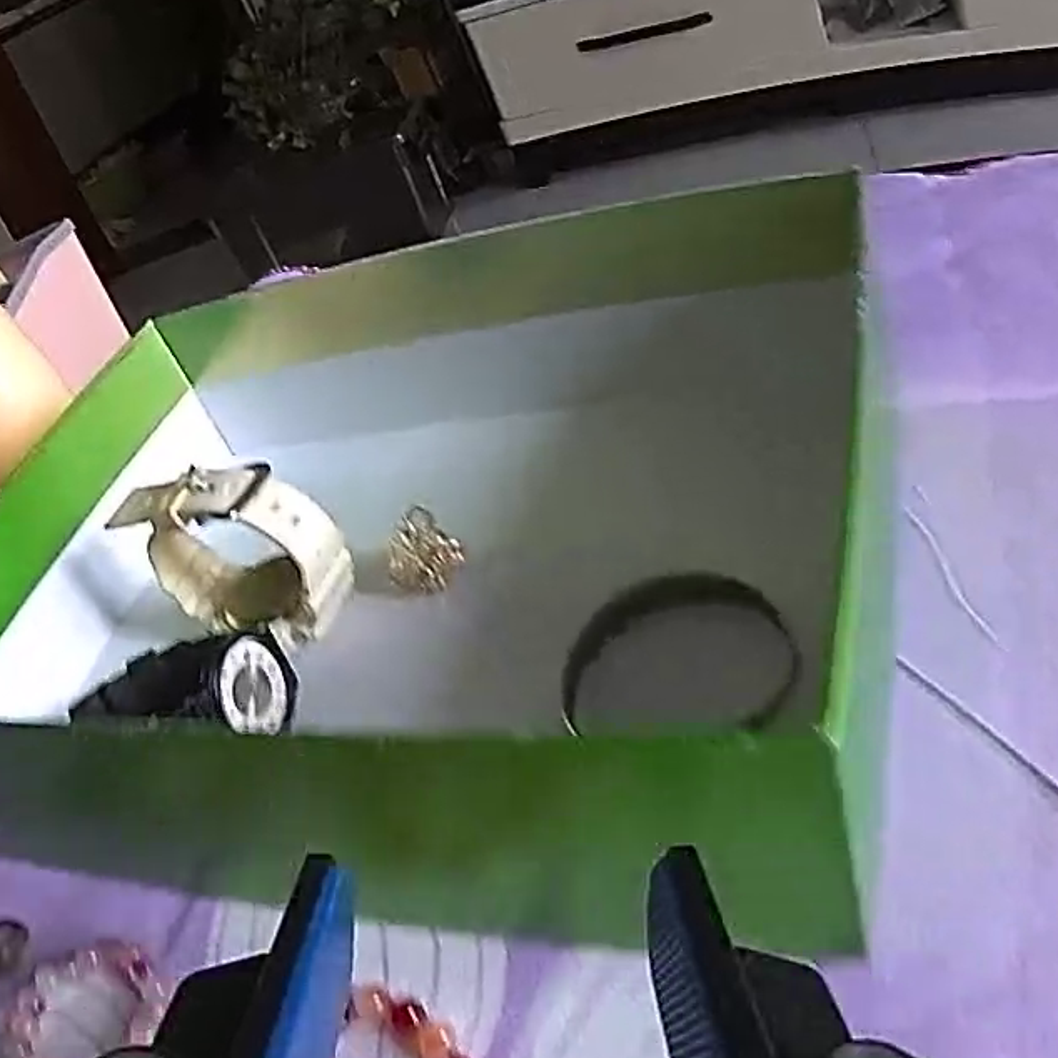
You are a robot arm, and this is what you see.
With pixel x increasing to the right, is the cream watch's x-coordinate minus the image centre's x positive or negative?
negative
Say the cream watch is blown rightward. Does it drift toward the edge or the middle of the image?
the middle
